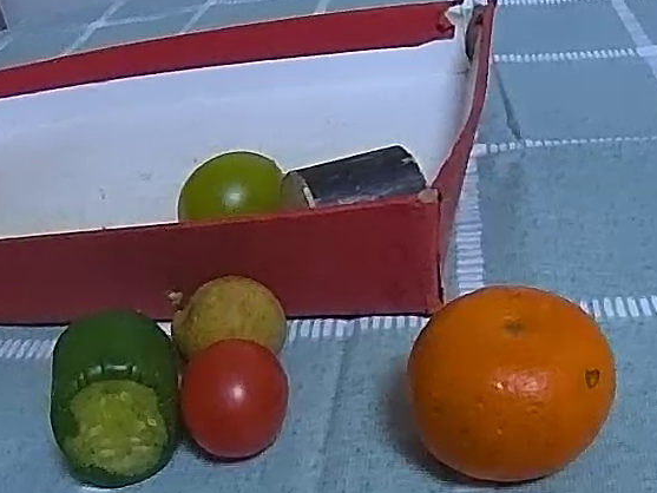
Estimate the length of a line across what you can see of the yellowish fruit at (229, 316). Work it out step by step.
Actual span ≈ 2.7 cm
Edge pixels: (174, 321), (284, 313)
Apparent span = √((284 − 174)² + (321 − 313)²) = 110 px
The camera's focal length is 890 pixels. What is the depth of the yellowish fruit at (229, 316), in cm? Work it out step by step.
Distance = focal length × actual span ÷ apparent span = 890 × 2.7 ÷ 110 = 21.8 cm
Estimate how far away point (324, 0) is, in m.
0.55
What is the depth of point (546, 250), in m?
0.25
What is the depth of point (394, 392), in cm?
21.1
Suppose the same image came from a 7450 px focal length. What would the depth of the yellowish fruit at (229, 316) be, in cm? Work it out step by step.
Distance = focal length × actual span ÷ apparent span = 7450 × 2.7 ÷ 110 = 182.9 cm
